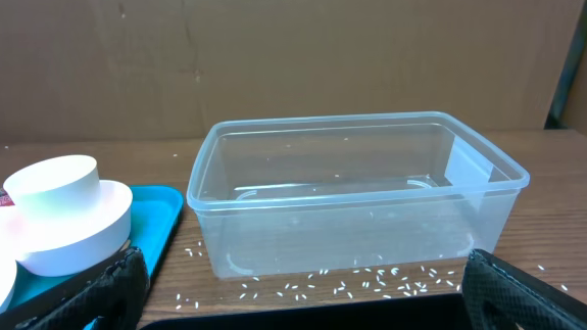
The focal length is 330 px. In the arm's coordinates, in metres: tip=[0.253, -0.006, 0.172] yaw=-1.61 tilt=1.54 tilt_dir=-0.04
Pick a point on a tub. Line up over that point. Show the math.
Tub: at (347, 197)
Where the gripper would land: below the image
Error right in the image ≈ 0.036 m
Error up in the image ≈ 0.167 m
Image right, in the arm's axes = (cos(yaw), sin(yaw)) = (cos(-1.61), sin(-1.61)) = (-0.039, -0.999)
Image up, in the arm's axes = (-sin(yaw), cos(yaw)) = (0.999, -0.039)
Move = error right · image right + error up · image up = 0.036 · (-0.039, -0.999) + 0.167 · (0.999, -0.039) = (0.165, -0.042) m
New position = tip + move = (0.253, -0.006) + (0.165, -0.042) = (0.418, -0.048) m
Length of the move = √(0.165² + (-0.042)²) = 0.170 m
Lined up already (within 0.02 m)? 0.170 ≥ 0.02, so no
